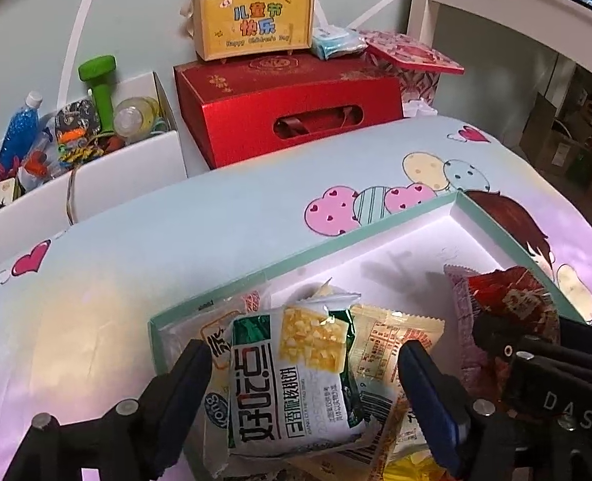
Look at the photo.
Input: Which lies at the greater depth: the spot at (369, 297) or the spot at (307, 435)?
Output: The spot at (369, 297) is the farther one.
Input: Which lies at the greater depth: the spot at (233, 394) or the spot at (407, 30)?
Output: The spot at (407, 30) is the farther one.
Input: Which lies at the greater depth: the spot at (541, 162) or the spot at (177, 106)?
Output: The spot at (541, 162) is the farther one.
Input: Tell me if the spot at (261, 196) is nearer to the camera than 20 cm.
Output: no
